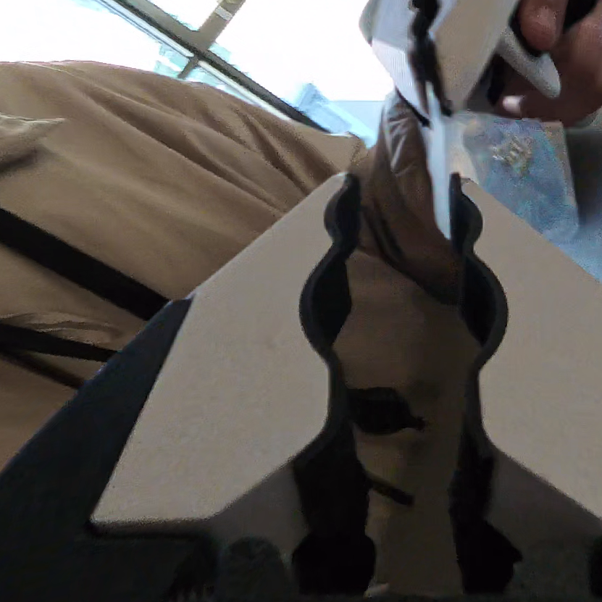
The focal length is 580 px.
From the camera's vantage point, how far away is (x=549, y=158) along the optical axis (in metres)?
0.155

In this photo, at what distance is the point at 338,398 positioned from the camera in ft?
0.262

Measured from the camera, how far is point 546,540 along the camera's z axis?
0.066 metres

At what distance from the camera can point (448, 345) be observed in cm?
32.7

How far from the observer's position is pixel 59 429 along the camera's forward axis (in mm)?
83

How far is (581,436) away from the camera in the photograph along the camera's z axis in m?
0.069

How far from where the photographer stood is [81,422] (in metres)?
0.083

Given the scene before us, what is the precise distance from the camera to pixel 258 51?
225.1 cm
